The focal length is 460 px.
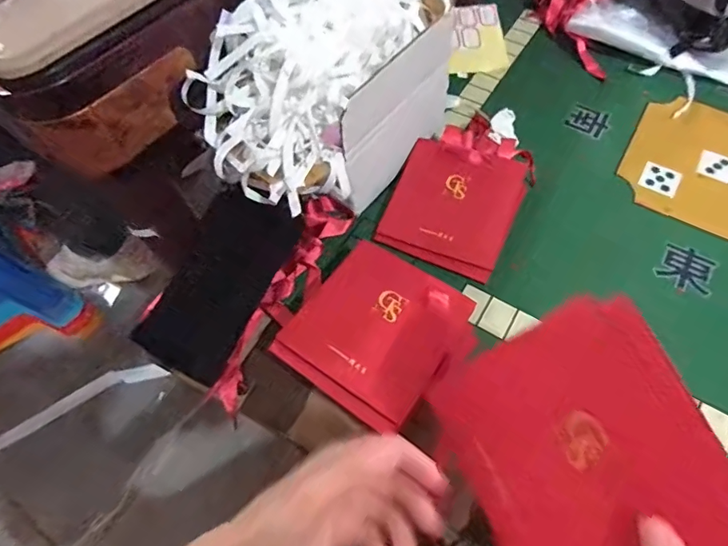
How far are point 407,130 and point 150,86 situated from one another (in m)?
0.277

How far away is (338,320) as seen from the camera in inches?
18.20

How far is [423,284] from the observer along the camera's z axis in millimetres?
477

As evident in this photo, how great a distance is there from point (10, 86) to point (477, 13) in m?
0.650

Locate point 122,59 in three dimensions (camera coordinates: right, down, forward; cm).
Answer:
(-19.8, -17.8, 38.6)

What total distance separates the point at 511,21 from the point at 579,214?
14.71 inches

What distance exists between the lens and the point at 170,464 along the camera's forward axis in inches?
38.23

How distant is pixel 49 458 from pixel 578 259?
1.061m

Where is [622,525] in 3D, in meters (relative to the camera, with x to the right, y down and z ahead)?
(0.147, 0.141, 0.264)

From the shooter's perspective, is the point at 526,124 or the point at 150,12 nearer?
the point at 150,12

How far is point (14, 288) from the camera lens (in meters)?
0.992

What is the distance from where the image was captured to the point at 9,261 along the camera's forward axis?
96.6 cm

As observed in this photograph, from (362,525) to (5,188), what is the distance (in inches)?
33.49

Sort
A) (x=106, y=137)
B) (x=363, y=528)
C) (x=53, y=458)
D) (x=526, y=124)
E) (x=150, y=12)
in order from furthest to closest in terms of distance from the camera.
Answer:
(x=53, y=458)
(x=526, y=124)
(x=106, y=137)
(x=150, y=12)
(x=363, y=528)

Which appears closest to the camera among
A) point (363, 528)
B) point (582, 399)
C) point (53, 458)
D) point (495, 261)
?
point (582, 399)

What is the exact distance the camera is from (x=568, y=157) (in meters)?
0.586

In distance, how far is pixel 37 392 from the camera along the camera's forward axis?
1070mm

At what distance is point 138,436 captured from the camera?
1.004 metres

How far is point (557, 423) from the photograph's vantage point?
0.929 ft

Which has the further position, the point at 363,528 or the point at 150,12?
the point at 150,12

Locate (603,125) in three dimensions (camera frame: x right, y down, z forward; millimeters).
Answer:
(331, -204, 599)

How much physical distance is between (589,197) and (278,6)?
41.8cm
